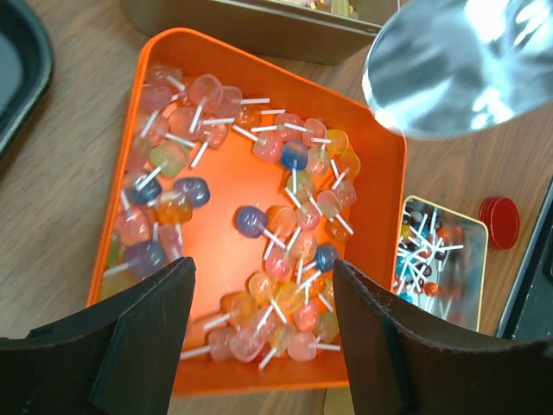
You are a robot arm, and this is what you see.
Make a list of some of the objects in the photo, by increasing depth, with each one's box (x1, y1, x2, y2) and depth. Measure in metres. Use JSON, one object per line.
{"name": "black tray", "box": [0, 0, 53, 159], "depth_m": 0.177}
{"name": "lollipop", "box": [104, 240, 167, 281], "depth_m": 0.197}
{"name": "lollipop", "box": [124, 169, 162, 206], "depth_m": 0.199}
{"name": "lollipop", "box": [114, 189, 151, 246], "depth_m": 0.199}
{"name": "lollipop", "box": [188, 74, 223, 134], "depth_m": 0.216}
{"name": "lollipop", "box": [180, 326, 236, 361], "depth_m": 0.222}
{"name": "lollipop", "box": [204, 291, 258, 330], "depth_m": 0.232}
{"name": "orange plastic tray", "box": [87, 29, 406, 395], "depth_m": 0.233}
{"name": "lollipop", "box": [235, 206, 285, 249], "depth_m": 0.239}
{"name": "lollipop", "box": [258, 323, 295, 370], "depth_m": 0.243}
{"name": "lollipop", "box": [232, 124, 283, 163], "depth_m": 0.247}
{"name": "lollipop", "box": [263, 207, 297, 260], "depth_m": 0.250}
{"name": "lollipop", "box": [287, 332, 340, 361], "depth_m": 0.252}
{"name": "lollipop", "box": [281, 141, 308, 194], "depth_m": 0.254}
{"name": "lollipop", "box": [284, 187, 321, 232], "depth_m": 0.261}
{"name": "lollipop", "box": [317, 190, 353, 235], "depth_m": 0.269}
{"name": "lollipop", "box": [331, 150, 361, 190], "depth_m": 0.280}
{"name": "red round lid", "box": [489, 197, 519, 249], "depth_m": 0.390}
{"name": "black tray", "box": [496, 181, 553, 342], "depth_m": 0.425}

